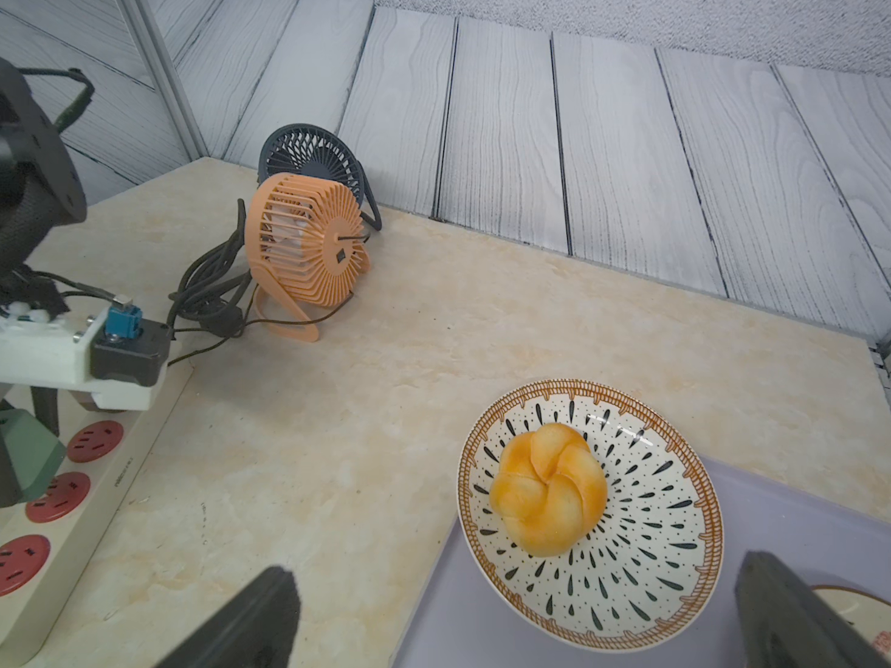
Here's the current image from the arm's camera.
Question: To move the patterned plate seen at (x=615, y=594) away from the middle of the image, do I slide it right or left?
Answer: right

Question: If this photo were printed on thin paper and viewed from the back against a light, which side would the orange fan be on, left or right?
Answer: right

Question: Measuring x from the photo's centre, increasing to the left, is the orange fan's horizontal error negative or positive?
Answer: positive

